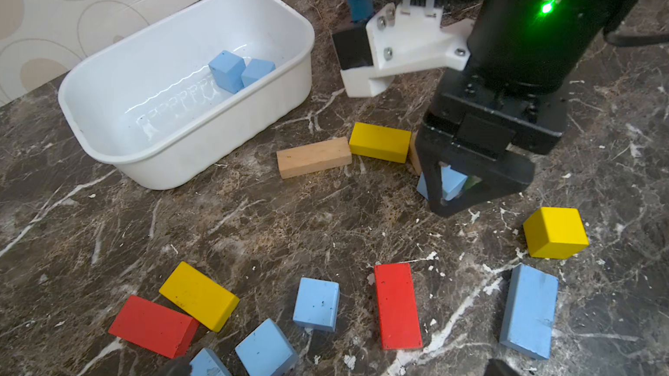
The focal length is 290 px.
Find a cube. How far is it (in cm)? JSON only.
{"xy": [553, 227], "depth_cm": 23.2}
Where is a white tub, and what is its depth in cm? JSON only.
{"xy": [153, 119], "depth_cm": 34.8}
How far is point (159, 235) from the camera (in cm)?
28.1
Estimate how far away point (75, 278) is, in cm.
26.4
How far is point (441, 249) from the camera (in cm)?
26.0
